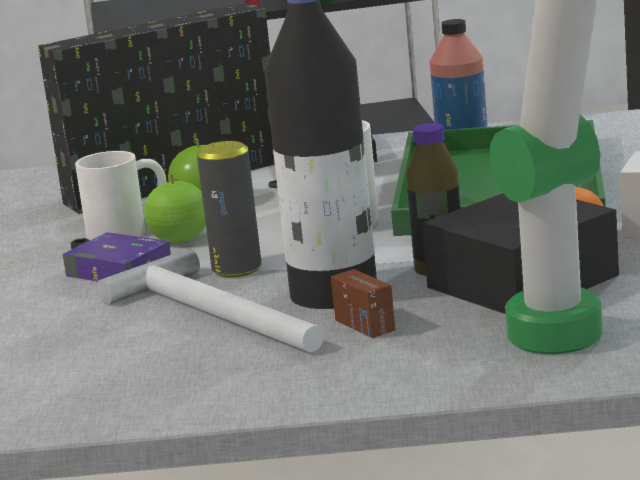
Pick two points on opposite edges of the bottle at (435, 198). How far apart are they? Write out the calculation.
Physical size ≈ 5.1 cm
Edges: (408, 201), (459, 196)
Apparent size = √((459 − 408)² + (201 − 196)²) = 51 px
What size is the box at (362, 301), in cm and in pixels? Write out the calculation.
Physical size ≈ 6.1 cm
Edges: (360, 272), (366, 335)
Apparent size = √((366 − 360)² + (335 − 272)²) = 63 px
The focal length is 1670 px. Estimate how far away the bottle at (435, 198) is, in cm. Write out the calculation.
Depth = focal length × physical size / apparent size = 1670 × 5.1 / 51 = 167.0 cm
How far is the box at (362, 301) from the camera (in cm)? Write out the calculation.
Depth = focal length × physical size / apparent size = 1670 × 6.1 / 63 = 161.7 cm
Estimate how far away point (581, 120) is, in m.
1.440
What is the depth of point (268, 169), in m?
2.084
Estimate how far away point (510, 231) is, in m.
1.575
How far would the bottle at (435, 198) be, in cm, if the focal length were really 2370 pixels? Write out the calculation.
Depth = focal length × physical size / apparent size = 2370 × 5.1 / 51 = 237.0 cm
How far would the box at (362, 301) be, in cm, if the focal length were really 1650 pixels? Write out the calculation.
Depth = focal length × physical size / apparent size = 1650 × 6.1 / 63 = 159.8 cm
